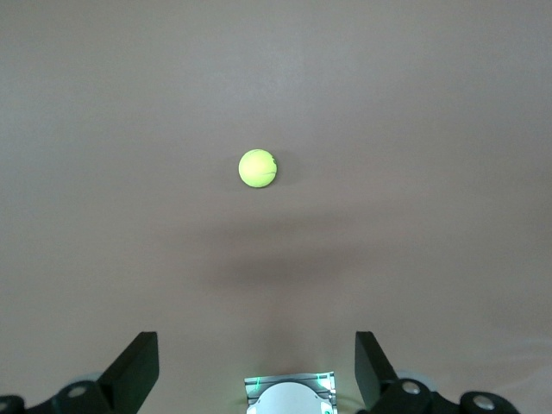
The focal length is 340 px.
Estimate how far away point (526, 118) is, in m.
0.586
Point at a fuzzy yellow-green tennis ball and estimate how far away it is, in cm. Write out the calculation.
Location: (257, 167)
Edge pixels: (238, 168), (276, 168)
Size in the image = 276 - 238 = 38 px
Physical size ~ 6.6 cm
Depth = focal length * physical size / size in the image = 340 * 6.6 / 38 = 59.1 cm
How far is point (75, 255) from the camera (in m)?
0.656
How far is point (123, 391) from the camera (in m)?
0.119
